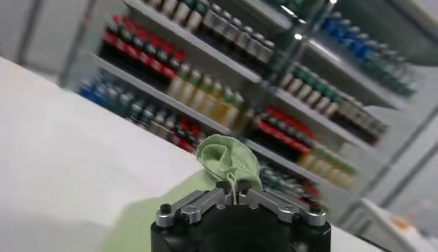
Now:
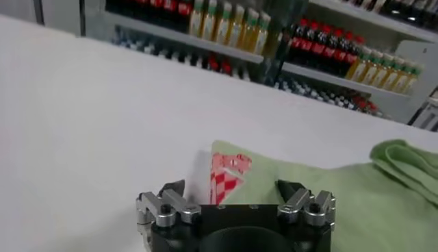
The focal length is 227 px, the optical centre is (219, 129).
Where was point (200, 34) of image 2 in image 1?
[178, 97]
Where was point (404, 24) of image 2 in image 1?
[345, 131]
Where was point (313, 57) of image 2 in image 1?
[273, 140]
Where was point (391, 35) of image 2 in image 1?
[336, 138]
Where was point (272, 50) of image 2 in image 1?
[239, 126]
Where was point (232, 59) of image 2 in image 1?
[202, 125]
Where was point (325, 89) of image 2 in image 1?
[279, 169]
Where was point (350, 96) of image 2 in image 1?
[299, 179]
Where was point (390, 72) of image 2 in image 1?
[334, 168]
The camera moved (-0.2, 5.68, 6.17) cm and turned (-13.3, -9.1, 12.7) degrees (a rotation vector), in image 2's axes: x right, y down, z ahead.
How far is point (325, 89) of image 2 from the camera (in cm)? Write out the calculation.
Match in image 1: (279, 169)
Lens distortion: small
Without the rotation = (279, 169) rotated by (13.3, 9.1, -12.7) degrees = (321, 98)
Shift in y = 98 − 89 = 9 px, too small to triangulate
Depth ≈ 158.2 cm
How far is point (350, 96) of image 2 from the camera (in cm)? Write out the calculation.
Match in image 1: (299, 179)
Lens distortion: small
Without the rotation = (299, 179) rotated by (13.3, 9.1, -12.7) degrees = (344, 104)
Shift in y = 104 − 96 = 8 px, too small to triangulate
Depth ≈ 154.1 cm
